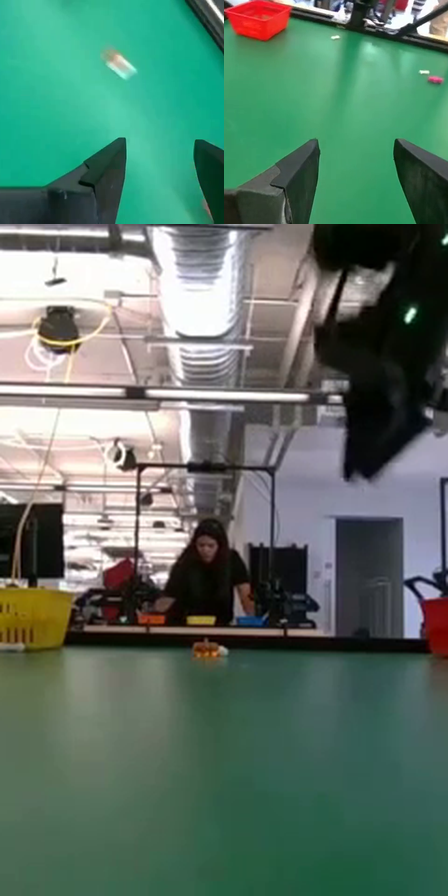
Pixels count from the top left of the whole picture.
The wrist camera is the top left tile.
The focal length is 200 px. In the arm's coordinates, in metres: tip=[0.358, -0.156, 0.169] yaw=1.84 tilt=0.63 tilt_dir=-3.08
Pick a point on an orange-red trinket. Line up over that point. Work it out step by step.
Orange-red trinket: pixel (118, 64)
Spot straight below the gripper: (132, 157)
Offset right in the image ≈ -0.023 m
Offset up in the image ≈ 0.127 m
Image right, in the arm's axes = (cos(yaw), sin(yaw)) = (cos(1.84), sin(1.84)) = (-0.266, 0.964)
Image up, in the arm's axes = (-sin(yaw), cos(yaw)) = (-0.964, -0.266)
Move = offset right × image right + offset up × image up = -0.023 × (-0.266, 0.964) + 0.127 × (-0.964, -0.266) = (-0.116, -0.056) m
Target = tip + move = (0.358, -0.156) + (-0.116, -0.056) = (0.242, -0.212) m
Distance to move = √((-0.116)² + (-0.056)²) = 0.129 m
Already lined up (within 0.02 m)? 0.129 ≥ 0.02, so no
